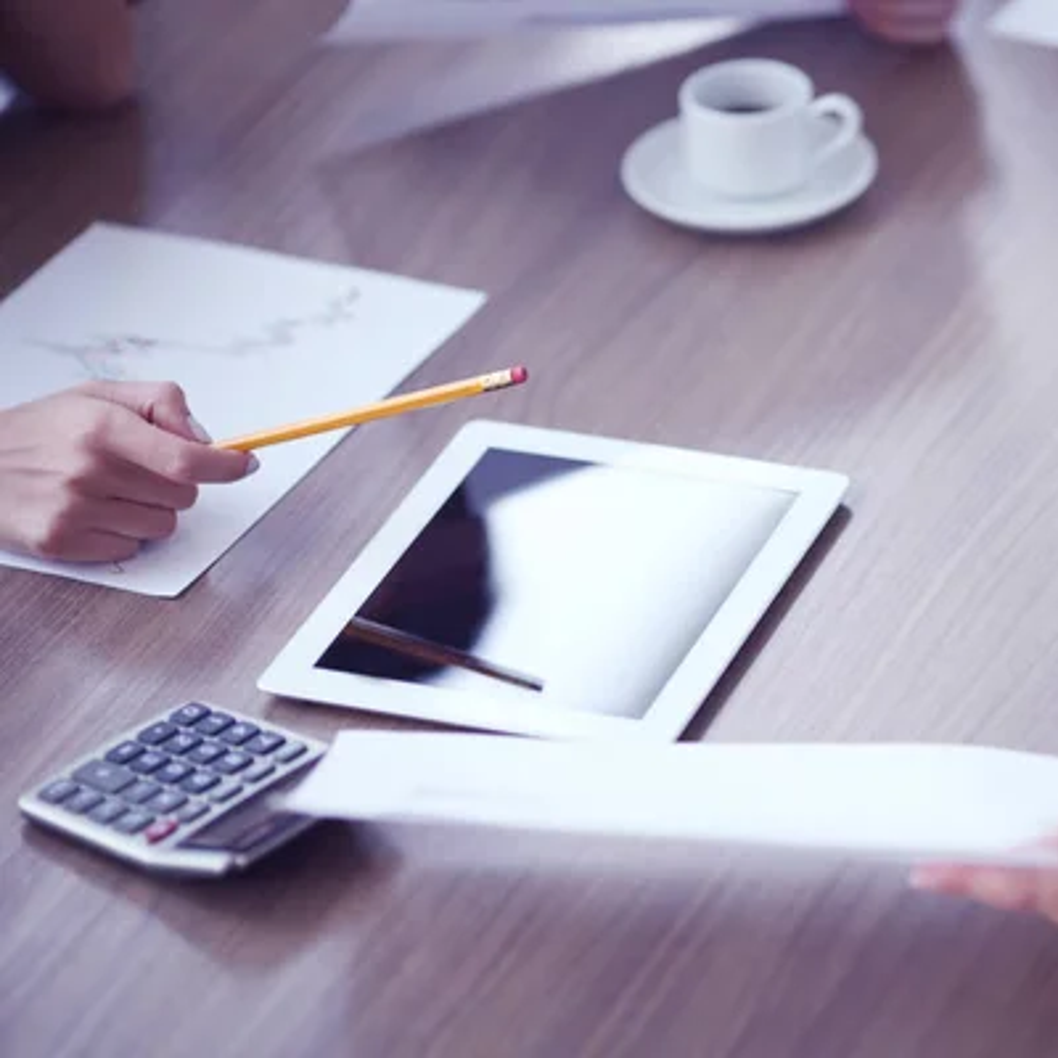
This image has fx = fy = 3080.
<question>the white coffee cup @ (760,128) how wide</question>
<answer>about 0.2 ft</answer>
<question>closer one? the white coffee cup @ (760,128) / the black calculator @ (181,792)</question>
<answer>the black calculator</answer>
<question>Along the viewing direction, how far away is the yellow pencil @ (379,411)?</question>
<answer>about 4.5 ft</answer>
<question>What's the distance to the white saucer @ (736,215) from the camera position?</question>
<answer>about 5.2 ft</answer>
